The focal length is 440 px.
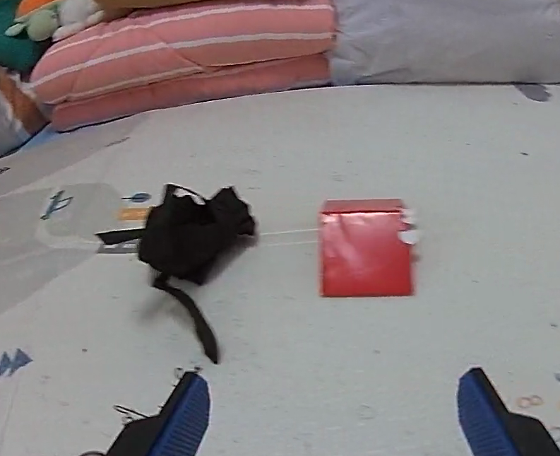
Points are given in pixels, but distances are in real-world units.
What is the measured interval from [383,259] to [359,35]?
0.47 metres

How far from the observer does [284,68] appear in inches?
29.52

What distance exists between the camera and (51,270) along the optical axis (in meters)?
0.47

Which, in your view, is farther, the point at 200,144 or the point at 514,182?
the point at 200,144

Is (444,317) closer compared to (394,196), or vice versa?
(444,317)

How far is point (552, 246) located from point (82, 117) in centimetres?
84.1

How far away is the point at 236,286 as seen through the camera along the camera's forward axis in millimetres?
421

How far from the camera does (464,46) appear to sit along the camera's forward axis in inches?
26.20

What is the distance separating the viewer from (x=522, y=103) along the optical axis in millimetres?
656

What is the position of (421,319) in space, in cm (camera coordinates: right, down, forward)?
(12.5, 8.0, 36.4)

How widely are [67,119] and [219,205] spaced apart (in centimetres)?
58.4

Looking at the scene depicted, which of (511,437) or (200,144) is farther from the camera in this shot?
(200,144)

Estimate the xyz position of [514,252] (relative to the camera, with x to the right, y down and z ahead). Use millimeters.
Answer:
(245, 22, 408)

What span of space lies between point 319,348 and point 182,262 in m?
0.15

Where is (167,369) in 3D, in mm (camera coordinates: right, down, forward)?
(-101, 120, 356)

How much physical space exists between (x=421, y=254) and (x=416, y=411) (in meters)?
0.17

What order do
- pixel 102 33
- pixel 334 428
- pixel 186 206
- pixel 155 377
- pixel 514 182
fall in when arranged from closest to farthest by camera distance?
pixel 334 428 → pixel 155 377 → pixel 186 206 → pixel 514 182 → pixel 102 33

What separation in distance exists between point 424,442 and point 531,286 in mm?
196

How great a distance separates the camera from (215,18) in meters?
0.69

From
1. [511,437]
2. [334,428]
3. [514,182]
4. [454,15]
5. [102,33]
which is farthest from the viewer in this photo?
[102,33]

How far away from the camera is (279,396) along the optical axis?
0.33m

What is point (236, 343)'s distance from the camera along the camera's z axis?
371mm

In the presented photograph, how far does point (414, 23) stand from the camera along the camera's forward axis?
656 mm
